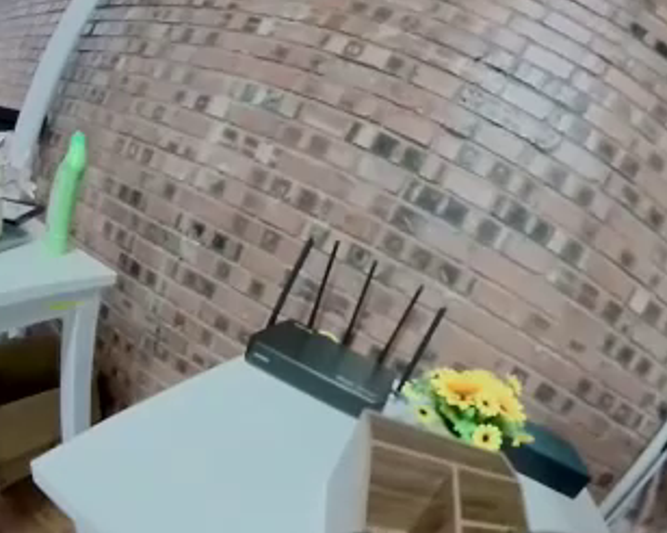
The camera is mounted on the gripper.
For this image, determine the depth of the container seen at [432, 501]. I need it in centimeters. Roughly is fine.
Close to 26 cm.
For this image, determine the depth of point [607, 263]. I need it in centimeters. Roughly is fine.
Close to 56 cm.
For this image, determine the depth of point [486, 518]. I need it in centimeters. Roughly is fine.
Close to 26 cm.
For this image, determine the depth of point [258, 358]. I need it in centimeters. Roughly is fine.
Close to 52 cm.
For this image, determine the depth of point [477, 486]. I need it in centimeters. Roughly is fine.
Close to 26 cm.
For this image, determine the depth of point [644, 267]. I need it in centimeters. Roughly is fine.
Close to 53 cm.
